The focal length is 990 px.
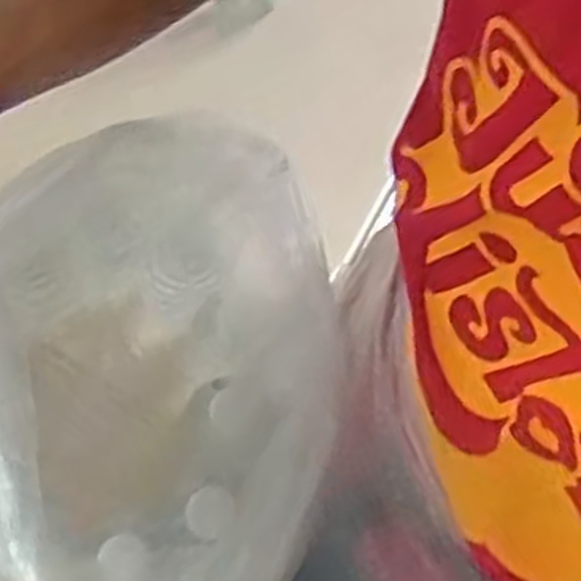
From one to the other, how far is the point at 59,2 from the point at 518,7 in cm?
26.2

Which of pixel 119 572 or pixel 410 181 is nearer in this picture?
pixel 410 181

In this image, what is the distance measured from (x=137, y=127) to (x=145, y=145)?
0.013 meters

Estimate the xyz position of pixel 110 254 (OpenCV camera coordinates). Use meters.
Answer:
(-0.121, -0.024, 0.658)

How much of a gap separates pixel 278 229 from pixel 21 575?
231 mm

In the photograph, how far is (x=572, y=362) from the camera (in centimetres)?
36.1

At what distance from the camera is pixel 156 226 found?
0.565 meters

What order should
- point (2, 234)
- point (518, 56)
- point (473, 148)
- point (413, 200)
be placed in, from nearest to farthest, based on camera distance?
point (518, 56) < point (473, 148) < point (413, 200) < point (2, 234)

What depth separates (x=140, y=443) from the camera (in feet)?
2.412

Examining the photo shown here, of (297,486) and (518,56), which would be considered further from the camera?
(297,486)

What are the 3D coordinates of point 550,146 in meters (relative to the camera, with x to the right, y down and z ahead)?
(0.085, -0.048, 0.334)

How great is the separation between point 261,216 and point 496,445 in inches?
8.43

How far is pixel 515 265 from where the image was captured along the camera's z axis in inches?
15.40

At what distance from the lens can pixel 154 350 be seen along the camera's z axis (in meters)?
0.746

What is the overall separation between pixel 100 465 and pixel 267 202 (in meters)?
0.267

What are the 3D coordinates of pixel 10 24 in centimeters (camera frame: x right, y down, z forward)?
(-14.8, -14.0, 50.4)

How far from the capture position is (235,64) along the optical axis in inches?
32.73

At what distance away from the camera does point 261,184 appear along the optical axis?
0.564 m

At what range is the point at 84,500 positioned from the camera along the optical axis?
2.306 ft

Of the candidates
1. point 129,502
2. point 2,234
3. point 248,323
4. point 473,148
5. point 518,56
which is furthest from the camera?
point 129,502

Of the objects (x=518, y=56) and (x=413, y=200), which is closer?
(x=518, y=56)

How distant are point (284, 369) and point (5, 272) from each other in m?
0.157

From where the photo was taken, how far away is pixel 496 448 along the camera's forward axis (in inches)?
15.90
